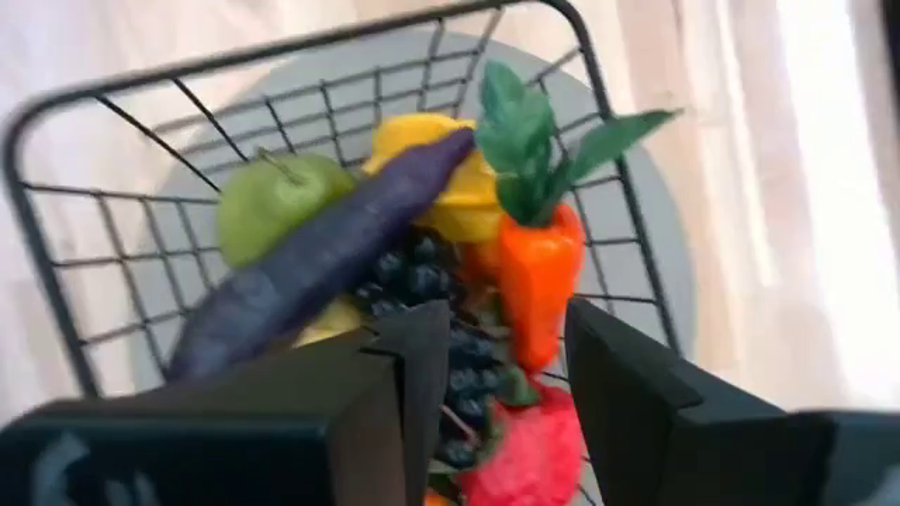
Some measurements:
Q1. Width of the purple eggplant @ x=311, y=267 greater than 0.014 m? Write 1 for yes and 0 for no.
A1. 1

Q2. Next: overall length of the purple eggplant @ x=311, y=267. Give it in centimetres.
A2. It measures roughly 15.5 cm.

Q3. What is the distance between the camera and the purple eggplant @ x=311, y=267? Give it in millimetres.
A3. I'd estimate 195 mm.

